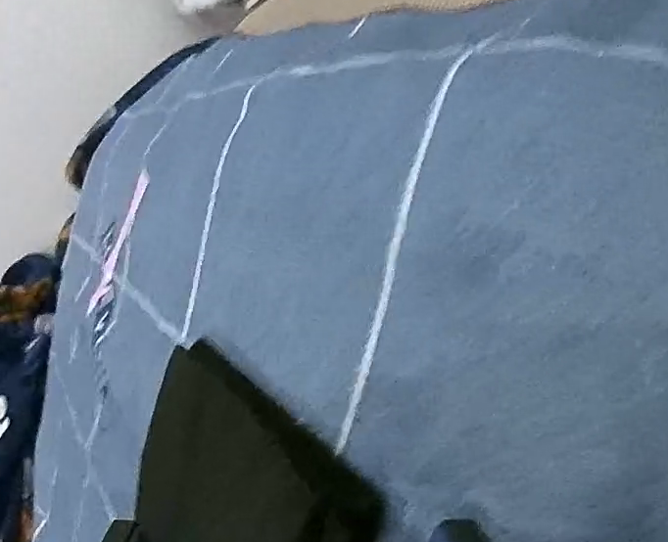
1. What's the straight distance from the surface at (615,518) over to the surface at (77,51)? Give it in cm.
Roughly 73.1 centimetres.
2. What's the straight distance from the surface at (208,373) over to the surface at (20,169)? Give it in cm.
Roughly 54.6 centimetres.
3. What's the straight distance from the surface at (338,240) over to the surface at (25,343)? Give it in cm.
Roughly 55.3 centimetres.
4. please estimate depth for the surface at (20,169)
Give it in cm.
Roughly 63.2 centimetres.
